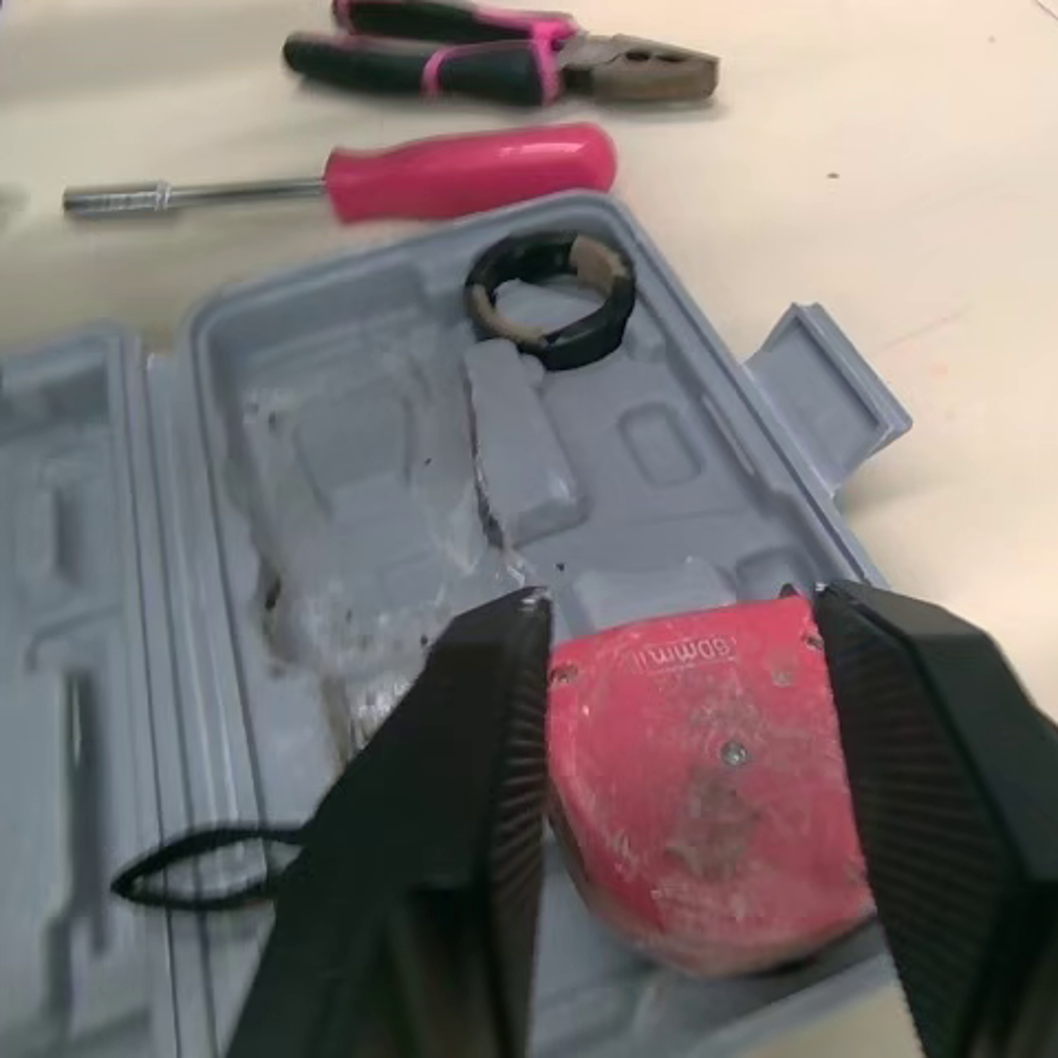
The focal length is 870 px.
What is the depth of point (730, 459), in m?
0.198
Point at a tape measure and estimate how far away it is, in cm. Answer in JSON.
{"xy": [708, 750], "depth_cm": 14.3}
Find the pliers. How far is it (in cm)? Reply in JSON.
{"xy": [508, 56], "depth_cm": 29.8}
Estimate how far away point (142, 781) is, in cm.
15.7
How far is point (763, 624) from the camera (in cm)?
15.8
